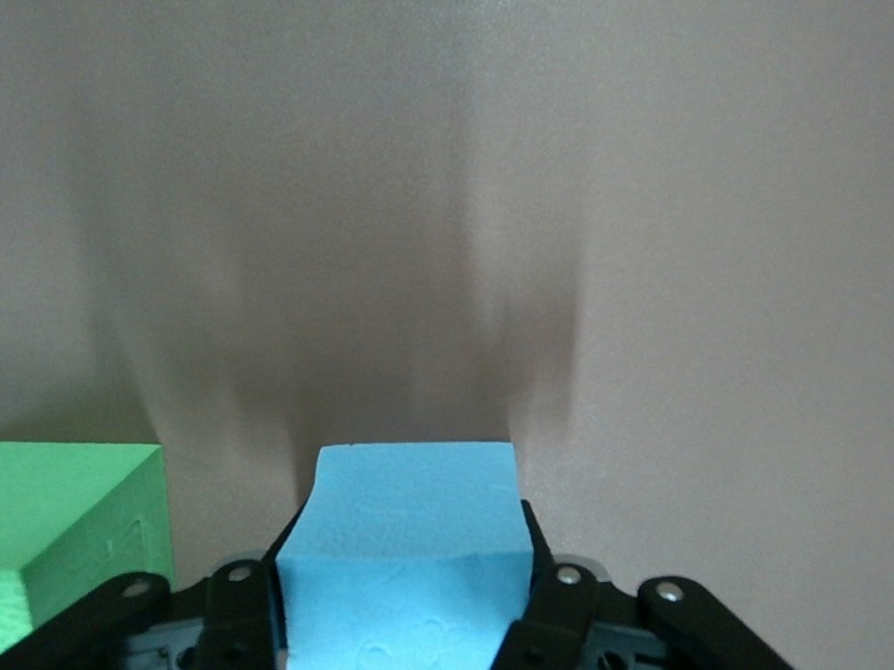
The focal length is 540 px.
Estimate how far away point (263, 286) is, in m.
0.157
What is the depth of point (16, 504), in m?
0.129
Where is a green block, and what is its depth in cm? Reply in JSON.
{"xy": [85, 519], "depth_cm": 12.7}
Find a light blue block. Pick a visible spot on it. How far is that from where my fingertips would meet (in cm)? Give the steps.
Where the fingertips would meet: pixel (417, 545), depth ≈ 16.4 cm
Light blue block: pixel (405, 559), depth ≈ 11.4 cm
Forward = object depth - fingertip depth = 11.4 - 16.4 = -5.0 cm
Right of the fingertips ≈ 0.1 cm
Down from the fingertips ≈ -1.6 cm
Distance = √(forward² + right² + down²) = √((-5.0)² + 0.1² + (-1.6)²) = 5.3 cm
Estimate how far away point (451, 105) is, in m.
0.148
